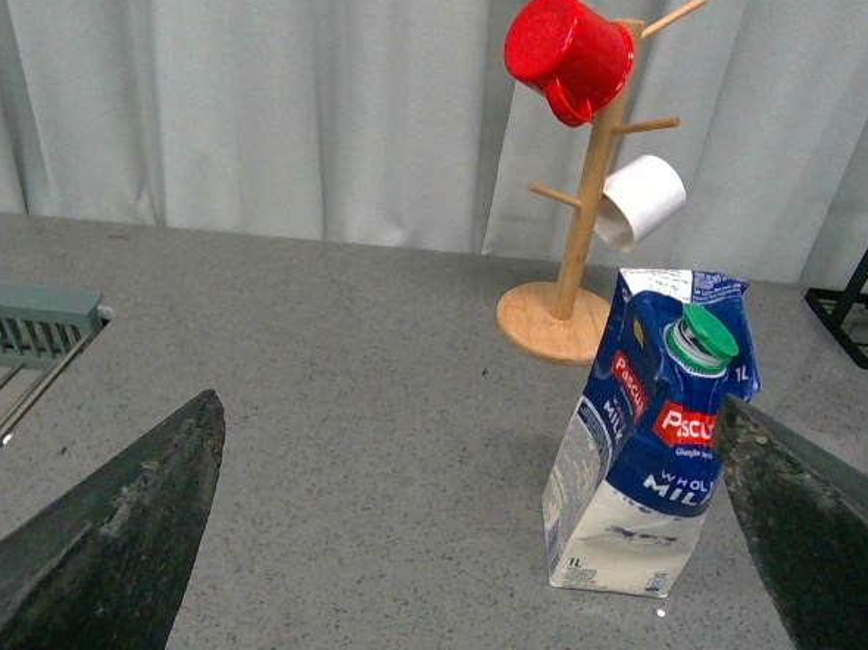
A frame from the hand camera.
In the tool frame, the red mug is offset from the fingertips by 9.7 cm to the right, 1.7 cm up and 35.5 cm forward.
Taken left-right from the claw, the milk is located 10.5 cm to the right.
Moving straight along its axis, the tool tip reaches the level of the milk after 12.9 cm.
Aiming the end effector at the milk requires, in the camera image, a move down.
